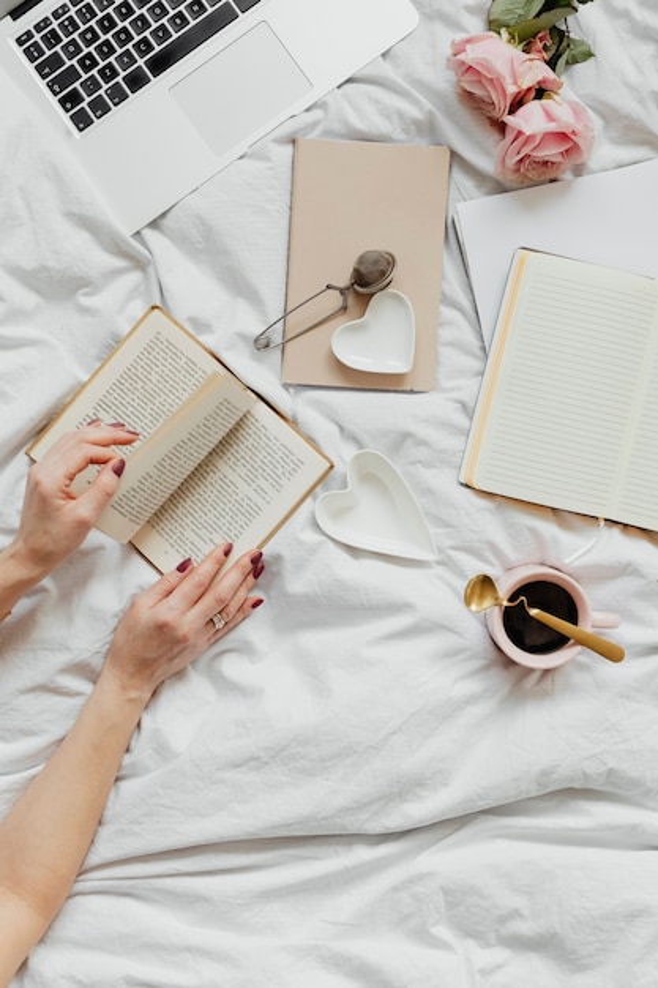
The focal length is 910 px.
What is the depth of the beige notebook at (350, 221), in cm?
89.2
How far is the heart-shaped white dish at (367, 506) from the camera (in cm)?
89.5
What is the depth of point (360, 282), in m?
0.876
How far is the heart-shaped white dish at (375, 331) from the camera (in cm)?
89.5
